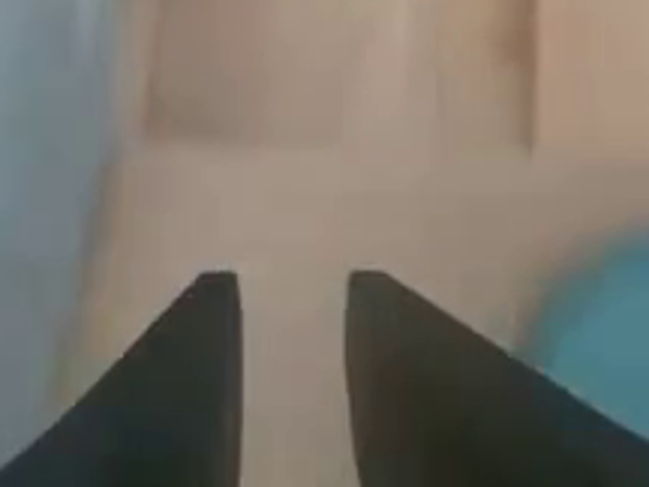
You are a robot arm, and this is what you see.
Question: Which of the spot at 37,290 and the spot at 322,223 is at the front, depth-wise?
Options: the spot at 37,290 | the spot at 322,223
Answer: the spot at 37,290

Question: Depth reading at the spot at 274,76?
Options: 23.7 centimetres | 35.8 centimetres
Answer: 35.8 centimetres

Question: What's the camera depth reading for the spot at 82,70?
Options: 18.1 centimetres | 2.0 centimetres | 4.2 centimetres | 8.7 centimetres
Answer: 18.1 centimetres

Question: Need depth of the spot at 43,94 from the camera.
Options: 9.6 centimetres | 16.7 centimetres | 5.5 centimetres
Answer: 16.7 centimetres

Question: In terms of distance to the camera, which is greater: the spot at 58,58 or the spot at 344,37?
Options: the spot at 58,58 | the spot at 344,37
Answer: the spot at 344,37

